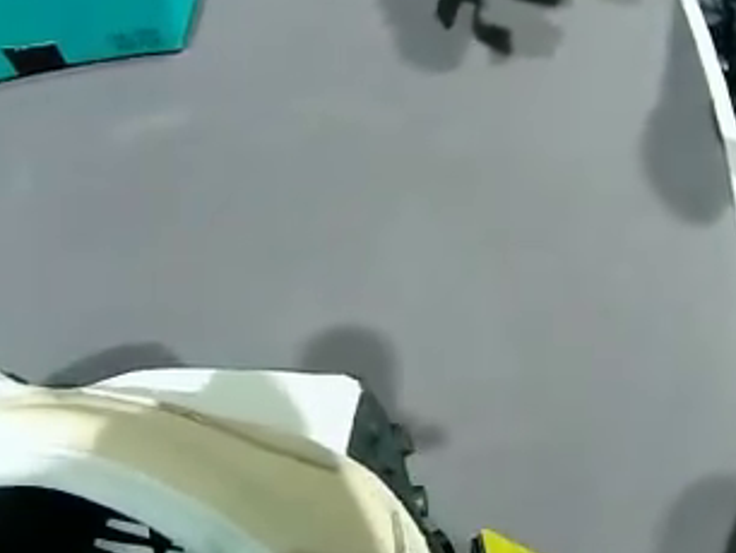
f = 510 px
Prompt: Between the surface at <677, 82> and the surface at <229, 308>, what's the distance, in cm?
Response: Approx. 55.8 centimeters

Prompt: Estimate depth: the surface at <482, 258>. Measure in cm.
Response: Approx. 42.5 centimeters

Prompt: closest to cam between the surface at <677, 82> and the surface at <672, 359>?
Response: The surface at <672, 359>

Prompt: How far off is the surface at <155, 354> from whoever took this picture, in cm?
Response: Approx. 37.5 centimeters

